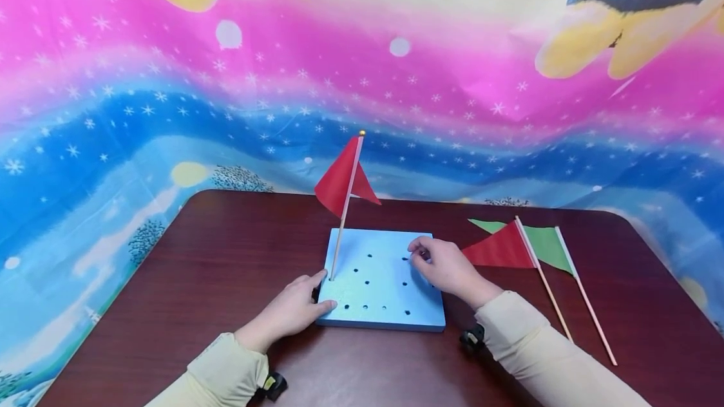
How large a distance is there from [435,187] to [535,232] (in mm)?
236

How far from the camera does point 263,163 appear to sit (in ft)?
2.034

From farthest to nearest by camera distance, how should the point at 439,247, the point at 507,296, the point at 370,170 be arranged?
the point at 370,170
the point at 439,247
the point at 507,296

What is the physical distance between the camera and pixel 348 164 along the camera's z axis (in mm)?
402

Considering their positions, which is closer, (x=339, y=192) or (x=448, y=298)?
(x=339, y=192)

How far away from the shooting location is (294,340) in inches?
18.59

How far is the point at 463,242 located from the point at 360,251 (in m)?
0.227

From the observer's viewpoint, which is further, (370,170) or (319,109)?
(370,170)

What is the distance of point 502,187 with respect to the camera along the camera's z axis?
0.683m

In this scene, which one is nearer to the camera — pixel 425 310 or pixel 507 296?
pixel 507 296

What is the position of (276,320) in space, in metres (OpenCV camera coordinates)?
(-0.111, 0.167, 0.392)

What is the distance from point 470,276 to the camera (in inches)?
16.31

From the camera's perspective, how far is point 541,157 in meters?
0.607

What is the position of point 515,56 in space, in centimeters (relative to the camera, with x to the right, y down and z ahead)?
(20.7, -22.1, 40.5)

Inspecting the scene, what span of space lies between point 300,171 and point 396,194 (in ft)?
0.742

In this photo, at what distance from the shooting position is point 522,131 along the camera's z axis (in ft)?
1.614

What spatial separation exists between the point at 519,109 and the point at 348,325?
45.8 centimetres

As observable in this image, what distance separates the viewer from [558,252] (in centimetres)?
60.0

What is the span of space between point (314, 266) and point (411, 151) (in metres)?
0.306

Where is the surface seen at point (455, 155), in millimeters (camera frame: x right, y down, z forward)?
(175, -100, 565)

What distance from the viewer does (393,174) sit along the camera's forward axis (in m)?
0.656

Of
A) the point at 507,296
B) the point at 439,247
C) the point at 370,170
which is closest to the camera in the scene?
the point at 507,296

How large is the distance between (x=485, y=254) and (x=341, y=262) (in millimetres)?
290
